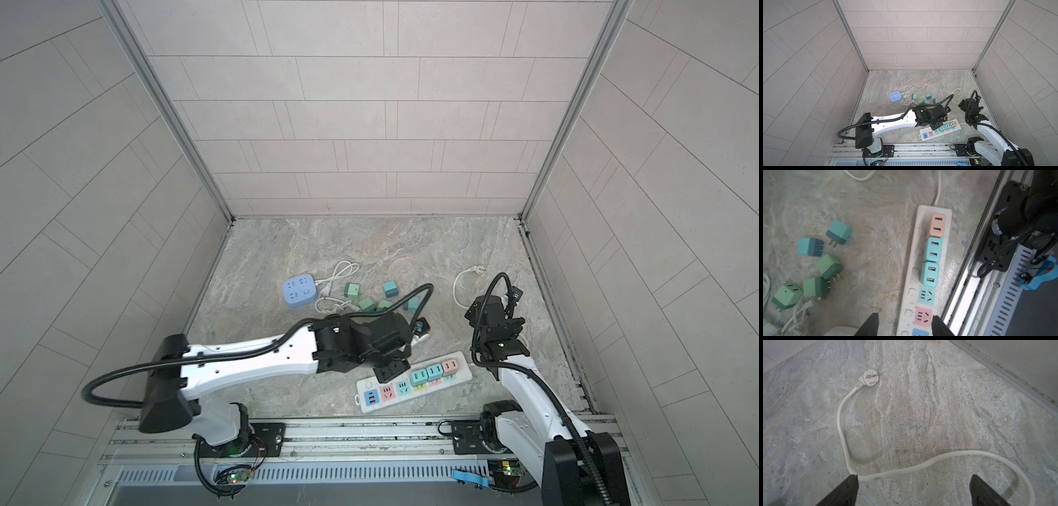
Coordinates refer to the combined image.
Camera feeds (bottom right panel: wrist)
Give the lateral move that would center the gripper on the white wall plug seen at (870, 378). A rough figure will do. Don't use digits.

eight centimetres to the left

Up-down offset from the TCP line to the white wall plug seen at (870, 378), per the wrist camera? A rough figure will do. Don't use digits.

three centimetres up

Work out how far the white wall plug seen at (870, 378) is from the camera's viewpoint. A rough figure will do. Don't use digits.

twenty-five centimetres

